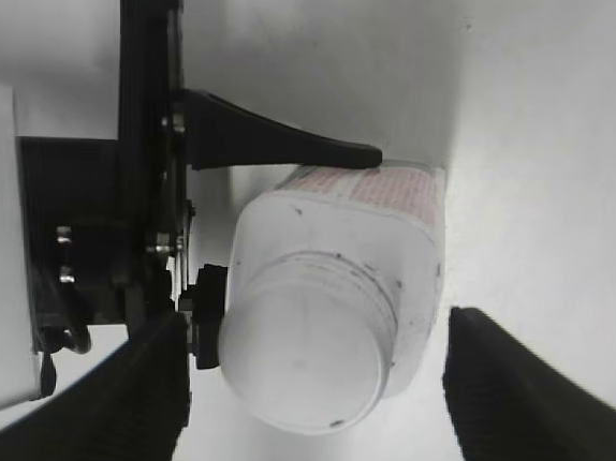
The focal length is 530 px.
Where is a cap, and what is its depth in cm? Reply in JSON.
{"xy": [305, 359], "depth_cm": 10.6}
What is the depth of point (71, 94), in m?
0.23
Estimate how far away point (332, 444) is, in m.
0.29
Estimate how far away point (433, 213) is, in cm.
14.4
